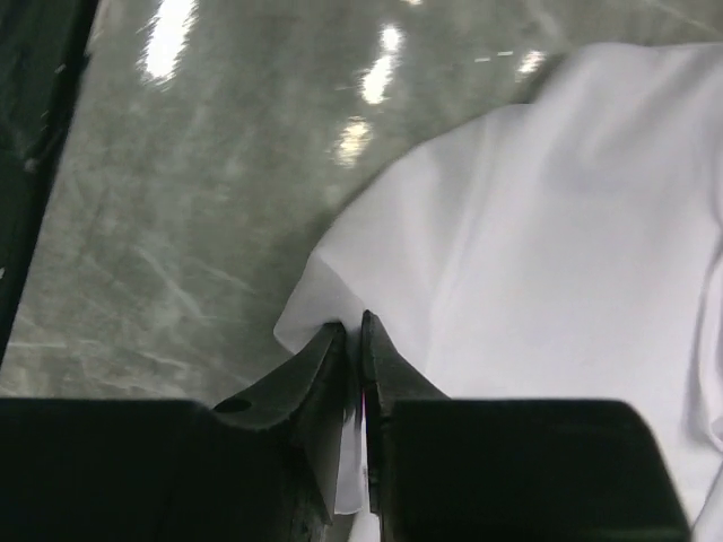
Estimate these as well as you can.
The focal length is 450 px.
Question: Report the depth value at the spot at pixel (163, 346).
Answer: The spot at pixel (163, 346) sits 0.177 m from the camera.

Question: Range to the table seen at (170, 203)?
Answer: The z-distance from the camera to the table seen at (170, 203) is 0.164 m.

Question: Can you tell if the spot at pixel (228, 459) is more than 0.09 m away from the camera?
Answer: No

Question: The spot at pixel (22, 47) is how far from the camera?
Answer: The camera sees the spot at pixel (22, 47) at a depth of 0.139 m.

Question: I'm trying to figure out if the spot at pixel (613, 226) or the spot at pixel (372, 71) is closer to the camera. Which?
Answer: Comparing the spot at pixel (613, 226) and the spot at pixel (372, 71), the smaller distance from the camera belongs to the spot at pixel (372, 71).

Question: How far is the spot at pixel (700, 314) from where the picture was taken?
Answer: Looking through the camera, the spot at pixel (700, 314) is about 0.249 m away.

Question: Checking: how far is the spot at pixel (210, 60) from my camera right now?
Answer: The spot at pixel (210, 60) is at a depth of 0.155 m.

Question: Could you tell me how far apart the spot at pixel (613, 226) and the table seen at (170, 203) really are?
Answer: The segment joining the spot at pixel (613, 226) and the table seen at (170, 203) has a length of 0.201 m.

